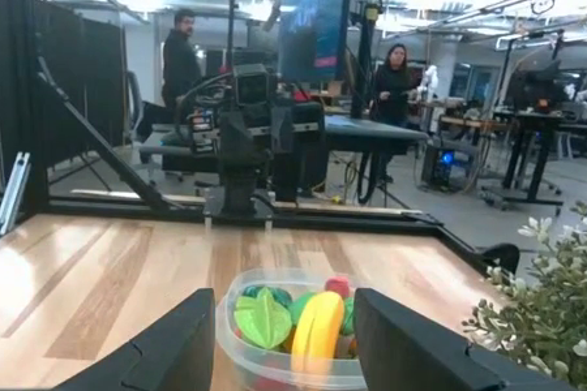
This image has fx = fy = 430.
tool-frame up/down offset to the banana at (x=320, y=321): 132 millimetres down
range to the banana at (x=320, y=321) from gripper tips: 244 millimetres
